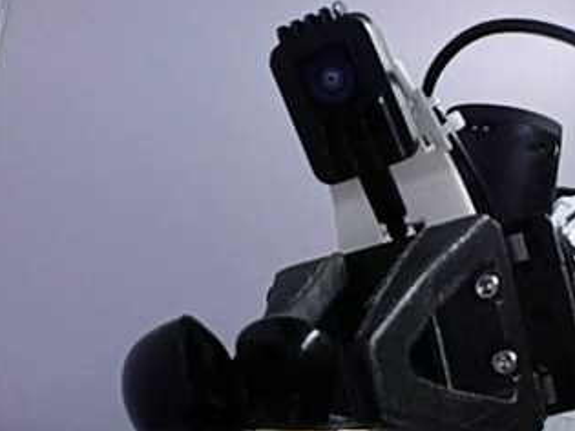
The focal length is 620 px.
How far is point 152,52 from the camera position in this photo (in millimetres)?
802

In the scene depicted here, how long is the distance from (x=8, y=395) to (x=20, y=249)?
0.22 metres

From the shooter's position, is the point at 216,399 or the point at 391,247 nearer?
the point at 216,399

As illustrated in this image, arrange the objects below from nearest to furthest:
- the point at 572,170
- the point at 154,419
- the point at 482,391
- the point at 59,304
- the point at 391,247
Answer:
1. the point at 154,419
2. the point at 482,391
3. the point at 391,247
4. the point at 572,170
5. the point at 59,304

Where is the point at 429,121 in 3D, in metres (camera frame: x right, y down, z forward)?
(0.048, -0.031, 0.204)

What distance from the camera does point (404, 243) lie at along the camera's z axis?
0.615 ft

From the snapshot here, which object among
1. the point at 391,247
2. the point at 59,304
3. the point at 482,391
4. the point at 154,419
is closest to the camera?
the point at 154,419

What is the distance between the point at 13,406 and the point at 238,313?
37.0cm

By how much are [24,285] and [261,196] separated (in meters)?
0.36

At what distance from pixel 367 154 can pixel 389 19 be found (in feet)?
2.03

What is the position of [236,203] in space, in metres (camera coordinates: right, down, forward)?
(-0.065, -0.015, 0.786)

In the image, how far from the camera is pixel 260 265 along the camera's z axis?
781mm

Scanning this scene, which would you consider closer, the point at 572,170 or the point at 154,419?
the point at 154,419

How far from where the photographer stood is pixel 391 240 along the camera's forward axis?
20.8 centimetres

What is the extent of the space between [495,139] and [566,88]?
22.70 inches

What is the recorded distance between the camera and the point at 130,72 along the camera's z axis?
80.5cm

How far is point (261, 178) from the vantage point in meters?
0.78

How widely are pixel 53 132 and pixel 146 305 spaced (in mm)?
271

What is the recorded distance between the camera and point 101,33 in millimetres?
811

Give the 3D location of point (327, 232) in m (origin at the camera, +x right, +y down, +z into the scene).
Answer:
(0.050, 0.022, 0.772)

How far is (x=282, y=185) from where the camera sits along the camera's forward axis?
780mm

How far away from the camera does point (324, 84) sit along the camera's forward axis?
199 mm

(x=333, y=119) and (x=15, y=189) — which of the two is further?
(x=15, y=189)
